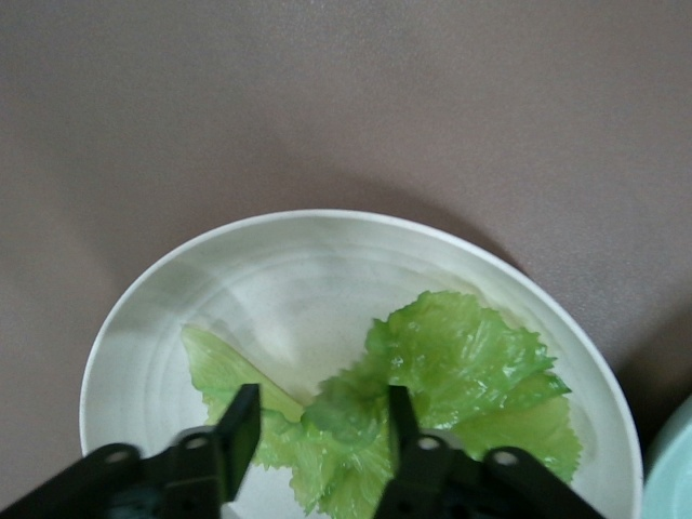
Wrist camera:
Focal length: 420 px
[request] I'm trying to figure out if pixel 446,500 or pixel 494,68 is closer to the camera. Which?
[reply] pixel 446,500
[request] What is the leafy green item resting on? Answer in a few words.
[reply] a white plate
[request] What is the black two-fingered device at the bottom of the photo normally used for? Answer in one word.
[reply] gripping
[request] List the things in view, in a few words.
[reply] lettuce, white plate, black gripper fingers, part of a pale blue-green object, grey-brown surface
[request] how about the beige plate at 271,281, is it farther than 30 centimeters from the camera
Return a boolean.
[reply] False
[request] Quick one: depth of pixel 253,101? Answer in centimetres.
[reply] 16.8
